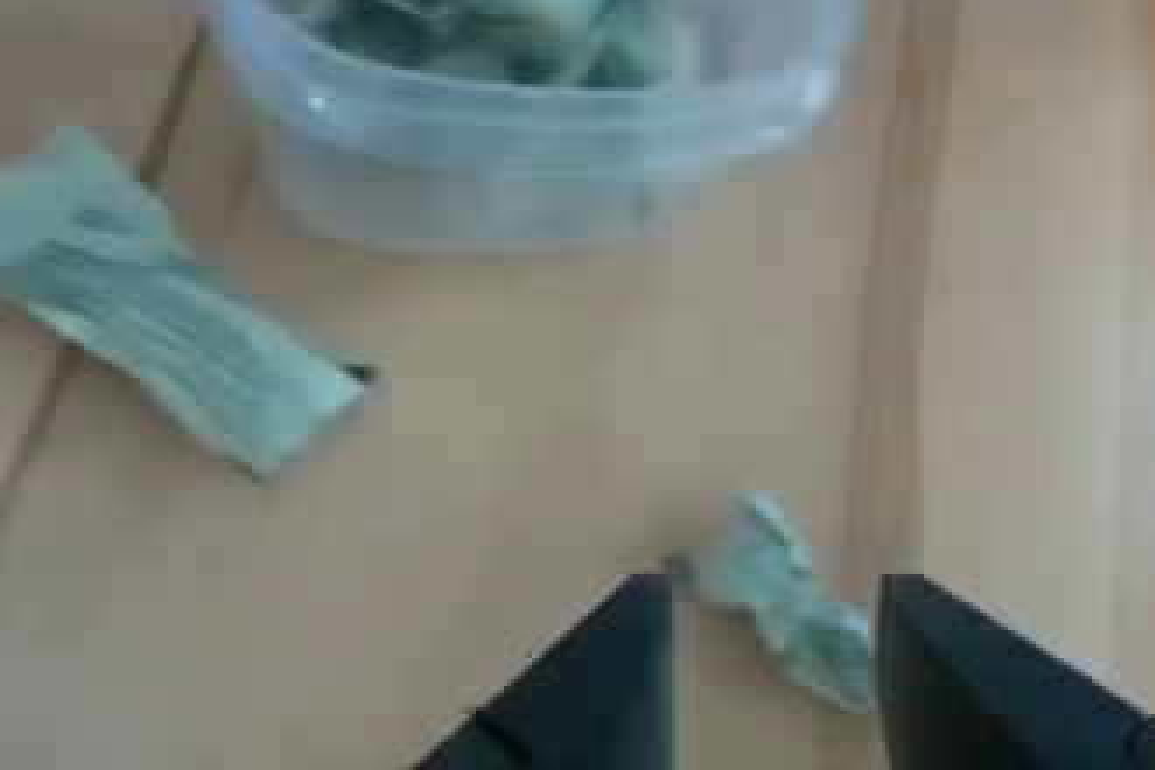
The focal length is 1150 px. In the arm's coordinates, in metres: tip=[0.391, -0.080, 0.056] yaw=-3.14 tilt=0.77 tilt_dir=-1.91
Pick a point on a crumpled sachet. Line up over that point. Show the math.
Crumpled sachet: at (782, 596)
Spot straight below the gripper: (621, 719)
Offset right in the image ≈ 0.022 m
Offset up in the image ≈ 0.017 m
Image right, in the arm's axes = (cos(yaw), sin(yaw)) = (cos(-3.14), sin(-3.14)) = (-1.000, -0.002)
Image up, in the arm's axes = (-sin(yaw), cos(yaw)) = (0.002, -1.000)
Move = offset right × image right + offset up × image up = 0.022 × (-1.000, -0.002) + 0.017 × (0.002, -1.000) = (-0.022, -0.017) m
Goal = tip + move = (0.391, -0.080) + (-0.022, -0.017) = (0.369, -0.097) m
Length of the move = √((-0.022)² + (-0.017)²) = 0.028 m
Lined up already (within 0.02 m)? 0.028 ≥ 0.02, so no
